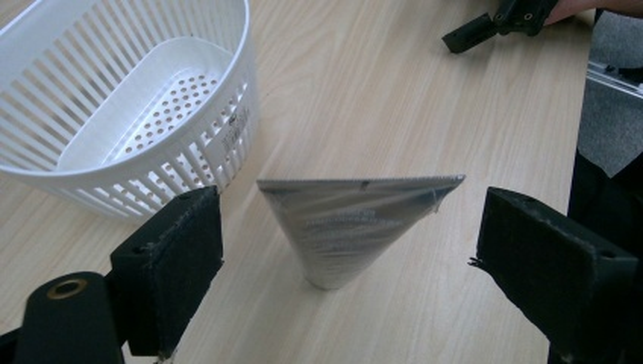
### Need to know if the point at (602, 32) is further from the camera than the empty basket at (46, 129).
Yes

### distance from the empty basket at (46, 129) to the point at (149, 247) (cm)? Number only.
19.4

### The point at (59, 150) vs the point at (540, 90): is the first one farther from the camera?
No

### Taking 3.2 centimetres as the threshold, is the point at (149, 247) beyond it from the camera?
Yes

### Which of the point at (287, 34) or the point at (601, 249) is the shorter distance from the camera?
point at (601, 249)

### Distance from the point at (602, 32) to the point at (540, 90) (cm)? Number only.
137.2

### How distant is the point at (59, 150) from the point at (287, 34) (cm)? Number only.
20.7

